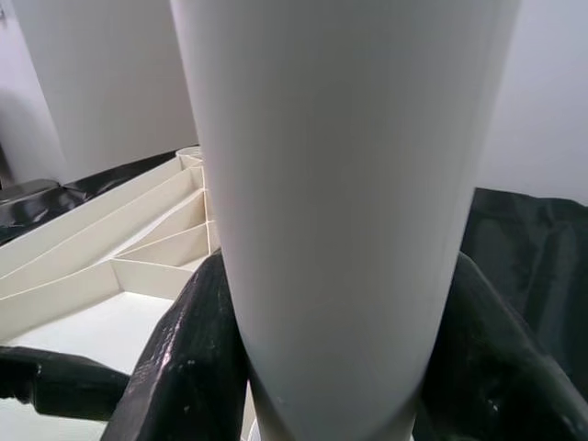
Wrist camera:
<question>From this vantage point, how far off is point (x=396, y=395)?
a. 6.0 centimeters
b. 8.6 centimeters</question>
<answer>a</answer>
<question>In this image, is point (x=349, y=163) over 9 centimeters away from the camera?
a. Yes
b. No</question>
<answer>b</answer>
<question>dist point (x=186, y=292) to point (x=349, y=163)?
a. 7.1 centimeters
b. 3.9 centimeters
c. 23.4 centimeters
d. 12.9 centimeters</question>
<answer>b</answer>
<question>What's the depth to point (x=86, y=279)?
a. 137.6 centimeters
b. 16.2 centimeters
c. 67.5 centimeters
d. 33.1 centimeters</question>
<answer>d</answer>
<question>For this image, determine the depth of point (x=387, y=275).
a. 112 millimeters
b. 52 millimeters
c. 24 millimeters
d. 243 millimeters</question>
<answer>b</answer>
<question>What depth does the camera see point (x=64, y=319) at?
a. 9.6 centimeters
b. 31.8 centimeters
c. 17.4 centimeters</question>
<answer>b</answer>
